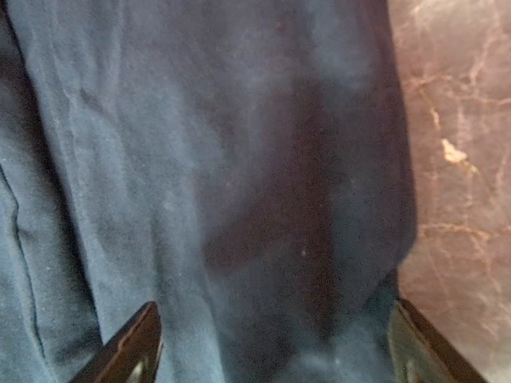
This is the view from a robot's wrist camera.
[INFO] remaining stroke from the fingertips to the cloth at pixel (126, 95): 0.032 m
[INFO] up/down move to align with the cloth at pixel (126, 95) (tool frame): up: 0.059 m
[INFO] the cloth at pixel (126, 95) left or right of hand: left
